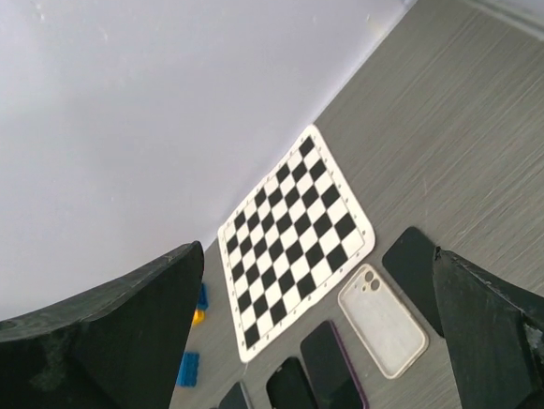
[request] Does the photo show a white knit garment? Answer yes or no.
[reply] no
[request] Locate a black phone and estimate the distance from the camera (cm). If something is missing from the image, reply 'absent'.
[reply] <413, 265>, 51.4 centimeters
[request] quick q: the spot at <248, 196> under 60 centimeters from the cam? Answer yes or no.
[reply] no
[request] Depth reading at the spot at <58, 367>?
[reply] Estimated at 7.5 centimeters.
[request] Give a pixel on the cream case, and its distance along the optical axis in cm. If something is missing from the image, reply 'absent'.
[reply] <382, 319>, 52.4 centimeters
